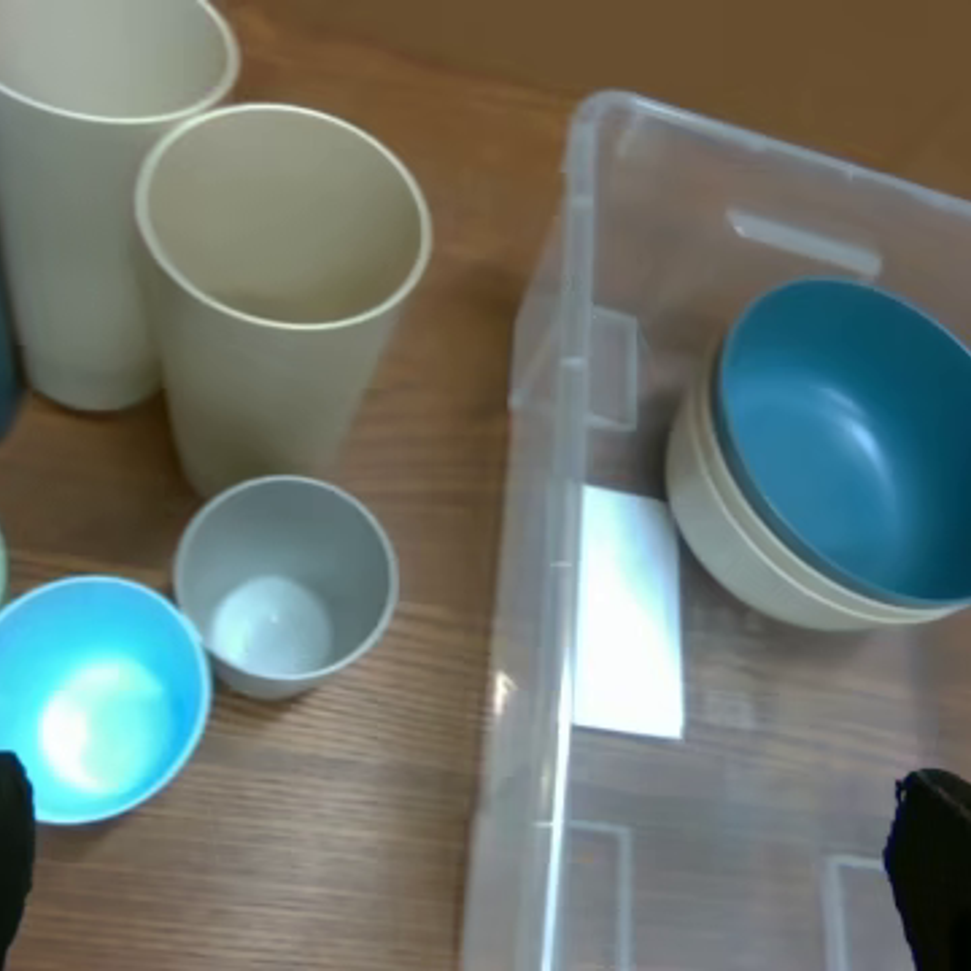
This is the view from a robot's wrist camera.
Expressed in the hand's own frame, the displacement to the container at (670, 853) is 9.0 cm right, 24.5 cm down and 20.7 cm forward.
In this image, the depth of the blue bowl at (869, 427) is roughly 47.1 cm.
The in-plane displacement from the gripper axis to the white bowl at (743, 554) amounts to 12.3 cm right and 12.7 cm down.
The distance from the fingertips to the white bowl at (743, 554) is 32.1 cm.
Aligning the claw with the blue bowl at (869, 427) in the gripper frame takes 21.6 cm right and 10.6 cm down.
